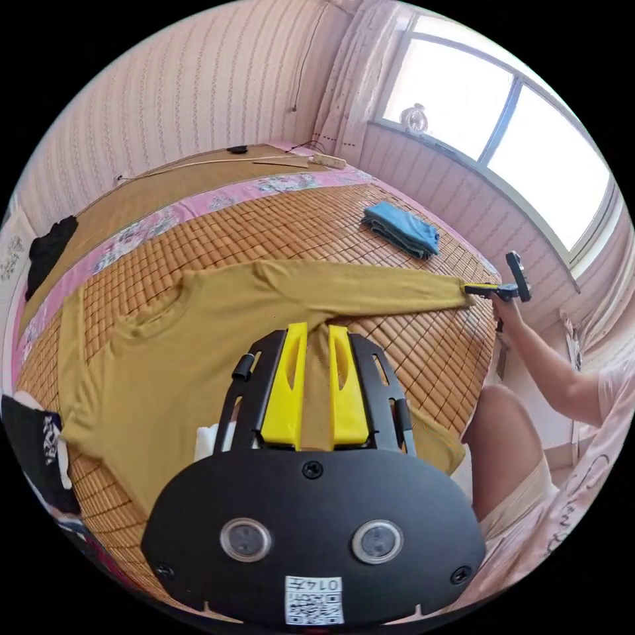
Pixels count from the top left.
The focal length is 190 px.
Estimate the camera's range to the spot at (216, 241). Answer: about 36.4cm
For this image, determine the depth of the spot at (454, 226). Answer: about 103.8cm
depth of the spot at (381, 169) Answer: about 116.8cm
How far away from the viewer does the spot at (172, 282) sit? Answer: about 29.1cm
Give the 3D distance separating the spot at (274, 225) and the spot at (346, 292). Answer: about 26.9cm
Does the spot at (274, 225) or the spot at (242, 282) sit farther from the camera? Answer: the spot at (274, 225)
